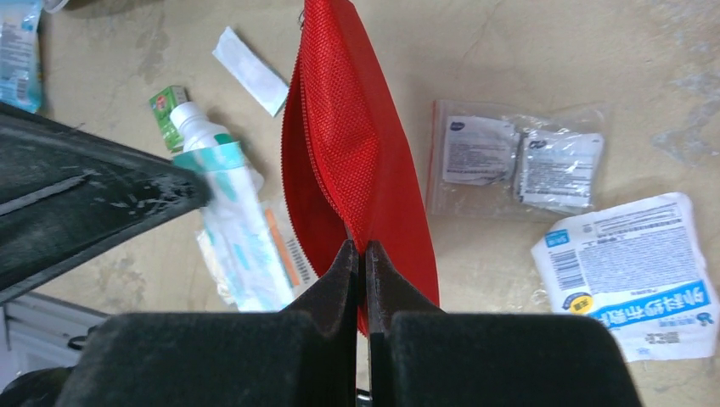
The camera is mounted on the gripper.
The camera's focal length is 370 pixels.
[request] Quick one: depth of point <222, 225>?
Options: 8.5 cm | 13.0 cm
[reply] 13.0 cm
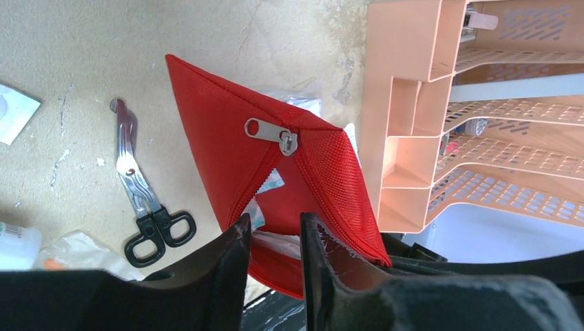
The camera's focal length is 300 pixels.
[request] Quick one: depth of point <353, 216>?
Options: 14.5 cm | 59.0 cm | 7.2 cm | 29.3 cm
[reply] 14.5 cm
